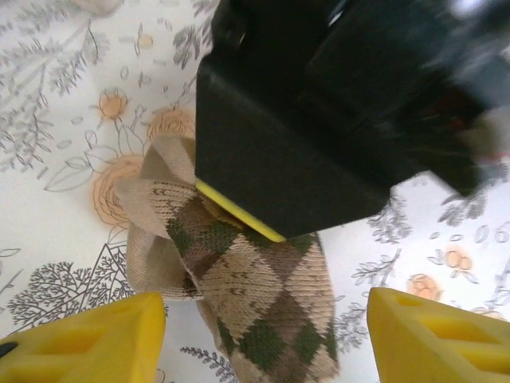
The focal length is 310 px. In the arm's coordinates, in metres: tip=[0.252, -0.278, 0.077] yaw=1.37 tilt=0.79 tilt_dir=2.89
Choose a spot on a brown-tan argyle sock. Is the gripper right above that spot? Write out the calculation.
Brown-tan argyle sock: at (263, 291)
Going straight down, the gripper lands at: (261, 305)
Error right in the picture: about 0.000 m
Error up in the picture: about 0.004 m
Picture right, in the arm's axes = (cos(yaw), sin(yaw)) = (cos(1.37), sin(1.37)) = (0.199, 0.980)
Picture up, in the arm's axes = (-sin(yaw), cos(yaw)) = (-0.980, 0.199)
Move = error right * picture right + error up * picture up = 0.000 * (0.199, 0.980) + 0.004 * (-0.980, 0.199) = (-0.004, 0.001) m
Goal = tip + move = (0.252, -0.278) + (-0.004, 0.001) = (0.248, -0.277) m
Distance to move = sqrt((-0.004)^2 + 0.001^2) = 0.004 m
Lined up (within 0.02 m)? 0.004 < 0.02, so yes
